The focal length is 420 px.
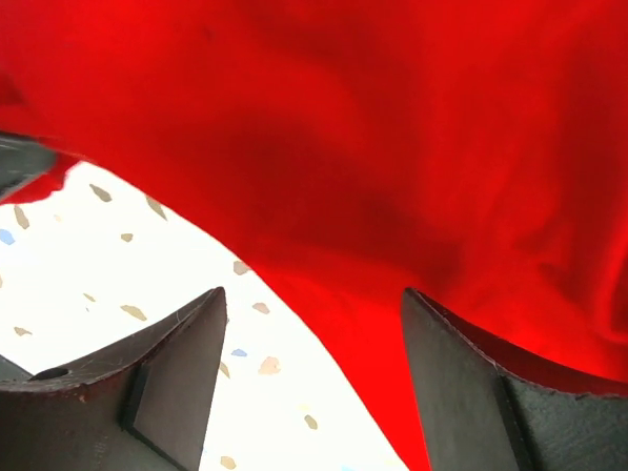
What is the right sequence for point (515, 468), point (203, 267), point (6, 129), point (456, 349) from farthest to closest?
point (203, 267)
point (6, 129)
point (456, 349)
point (515, 468)

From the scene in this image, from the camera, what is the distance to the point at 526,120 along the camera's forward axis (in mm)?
127

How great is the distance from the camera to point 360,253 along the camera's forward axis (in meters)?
0.162

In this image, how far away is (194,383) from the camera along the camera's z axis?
109 millimetres

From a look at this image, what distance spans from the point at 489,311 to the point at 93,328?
0.238 metres

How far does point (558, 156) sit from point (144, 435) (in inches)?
5.34

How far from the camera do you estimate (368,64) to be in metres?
0.122

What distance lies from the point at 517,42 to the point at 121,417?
0.432ft

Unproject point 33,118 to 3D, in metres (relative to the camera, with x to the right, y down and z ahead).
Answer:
(-0.081, -0.034, 0.120)

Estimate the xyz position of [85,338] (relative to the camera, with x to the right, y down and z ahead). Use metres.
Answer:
(-0.153, 0.069, 0.273)

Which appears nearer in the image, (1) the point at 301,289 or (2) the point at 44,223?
(1) the point at 301,289

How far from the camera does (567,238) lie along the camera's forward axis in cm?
13.9

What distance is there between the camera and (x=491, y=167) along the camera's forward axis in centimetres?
13.5

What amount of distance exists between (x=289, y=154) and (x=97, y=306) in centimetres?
18.1

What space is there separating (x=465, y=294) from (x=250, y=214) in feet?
0.288

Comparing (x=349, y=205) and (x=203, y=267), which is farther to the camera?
(x=203, y=267)

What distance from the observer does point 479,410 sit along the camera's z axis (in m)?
0.078

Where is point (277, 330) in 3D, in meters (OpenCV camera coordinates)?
(-0.019, 0.049, 0.213)

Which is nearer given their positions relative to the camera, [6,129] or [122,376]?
[122,376]

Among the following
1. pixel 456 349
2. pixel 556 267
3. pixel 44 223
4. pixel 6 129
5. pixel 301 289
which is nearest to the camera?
pixel 456 349

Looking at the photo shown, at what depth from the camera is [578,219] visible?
0.134m

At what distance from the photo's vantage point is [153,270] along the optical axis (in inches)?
8.68

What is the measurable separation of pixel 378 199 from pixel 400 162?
0.016m
